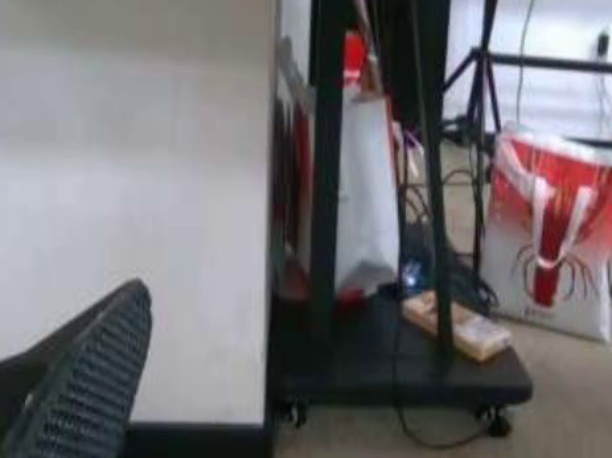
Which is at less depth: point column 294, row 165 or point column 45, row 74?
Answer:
point column 45, row 74
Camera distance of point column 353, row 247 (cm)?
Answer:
107.2
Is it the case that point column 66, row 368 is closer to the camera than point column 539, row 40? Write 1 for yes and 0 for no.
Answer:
1
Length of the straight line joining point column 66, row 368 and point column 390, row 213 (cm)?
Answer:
102.8
